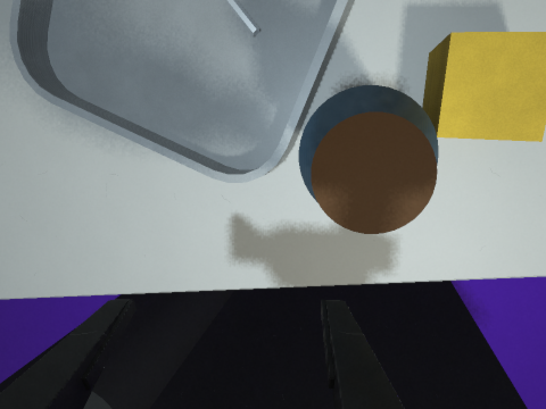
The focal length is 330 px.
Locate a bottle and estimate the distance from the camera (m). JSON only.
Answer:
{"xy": [370, 158], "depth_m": 0.077}

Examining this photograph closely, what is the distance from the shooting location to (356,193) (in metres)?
0.080

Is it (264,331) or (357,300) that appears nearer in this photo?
(264,331)

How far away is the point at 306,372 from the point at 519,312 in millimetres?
936

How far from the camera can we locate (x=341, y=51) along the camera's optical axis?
202 millimetres

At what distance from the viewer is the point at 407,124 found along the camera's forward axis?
0.239ft

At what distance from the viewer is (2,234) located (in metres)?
0.305

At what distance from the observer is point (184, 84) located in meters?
0.229

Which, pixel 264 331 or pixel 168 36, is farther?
pixel 264 331

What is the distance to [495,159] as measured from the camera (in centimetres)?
19.5

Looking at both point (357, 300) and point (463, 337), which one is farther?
point (357, 300)

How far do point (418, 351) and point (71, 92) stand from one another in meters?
0.600

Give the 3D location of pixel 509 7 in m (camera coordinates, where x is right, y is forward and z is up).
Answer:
(0.134, 0.175, 0.112)

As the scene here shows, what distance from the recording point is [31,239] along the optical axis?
29.9 centimetres

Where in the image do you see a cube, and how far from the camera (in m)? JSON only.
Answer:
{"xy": [493, 84], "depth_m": 0.146}

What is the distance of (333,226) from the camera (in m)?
0.231

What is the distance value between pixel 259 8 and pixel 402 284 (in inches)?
28.75

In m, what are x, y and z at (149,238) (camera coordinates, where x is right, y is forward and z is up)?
(-0.097, 0.270, -0.027)

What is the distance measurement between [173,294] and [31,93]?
285mm
